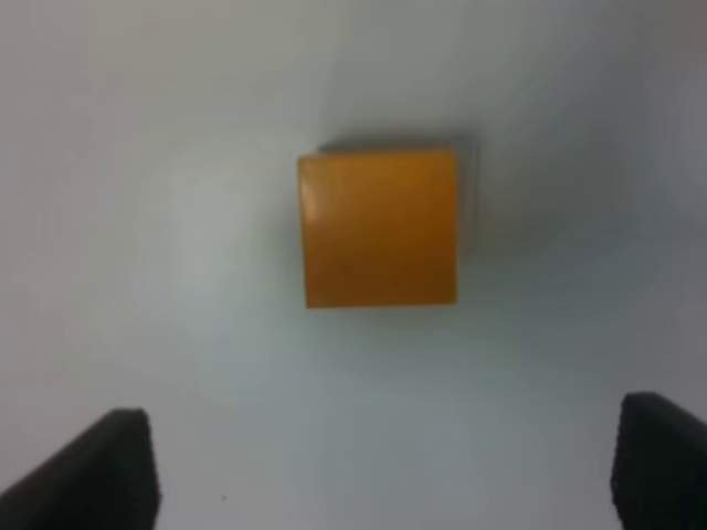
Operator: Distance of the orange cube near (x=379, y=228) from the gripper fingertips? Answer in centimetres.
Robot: 6.3 centimetres
